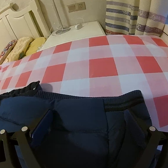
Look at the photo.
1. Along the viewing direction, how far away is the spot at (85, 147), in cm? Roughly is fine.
Approx. 9cm.
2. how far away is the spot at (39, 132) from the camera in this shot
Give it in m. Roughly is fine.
Approx. 0.08m.
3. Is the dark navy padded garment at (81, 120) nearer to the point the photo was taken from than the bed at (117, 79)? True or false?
True.
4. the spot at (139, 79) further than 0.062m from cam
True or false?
True.
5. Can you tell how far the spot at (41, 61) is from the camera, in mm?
Approx. 246mm.
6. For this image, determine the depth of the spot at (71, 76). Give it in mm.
Approx. 185mm.
